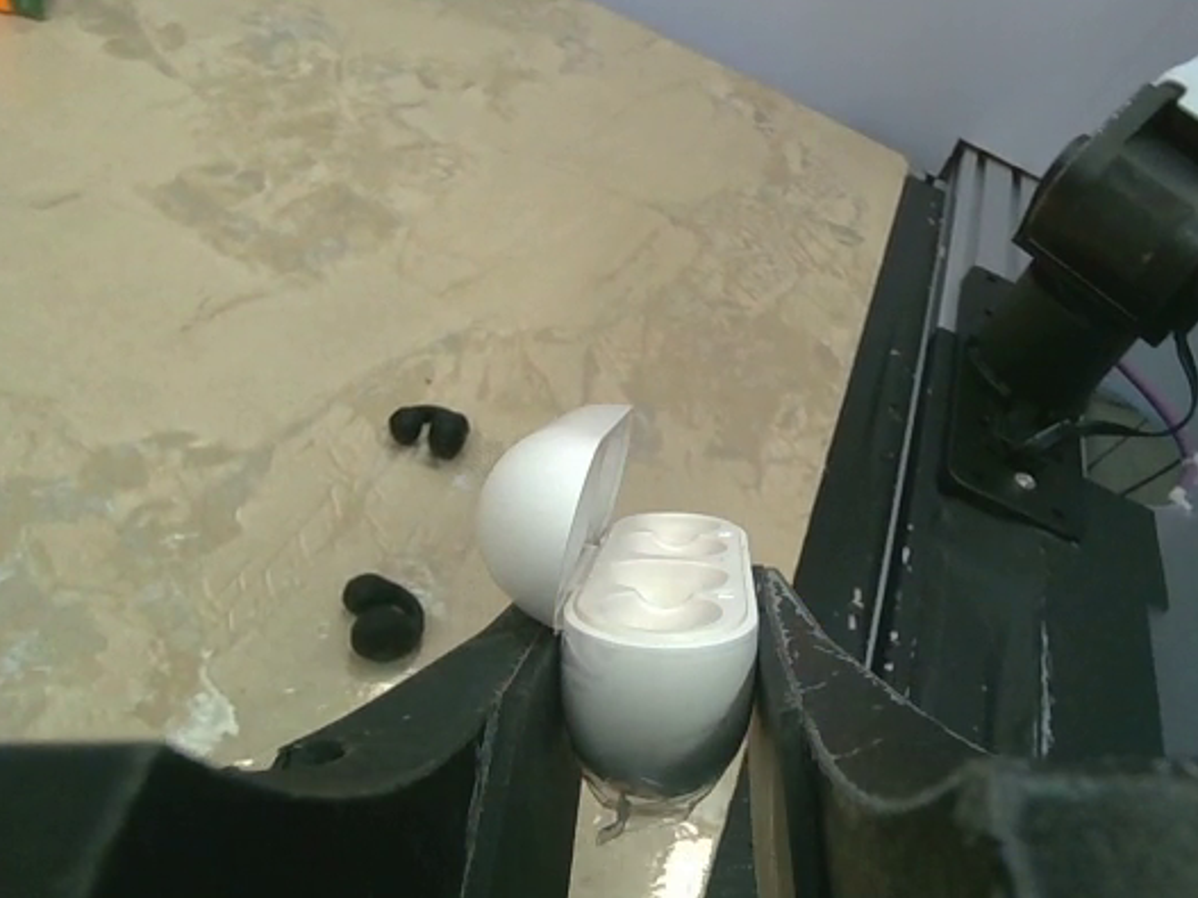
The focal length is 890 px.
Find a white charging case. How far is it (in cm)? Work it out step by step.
Location: (649, 599)
Endpoints: (554, 423), (722, 768)
Apparent size = √((722 − 554)² + (768 − 423)²) = 384 px
Physical size ≈ 4.7 cm
Distance = focal length × physical size ÷ apparent size = 890 × 4.7 ÷ 384 = 10.9 cm
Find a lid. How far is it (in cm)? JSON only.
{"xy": [548, 496], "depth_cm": 10.4}
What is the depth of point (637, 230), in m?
0.455
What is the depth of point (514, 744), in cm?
8.1
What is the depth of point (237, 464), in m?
0.283
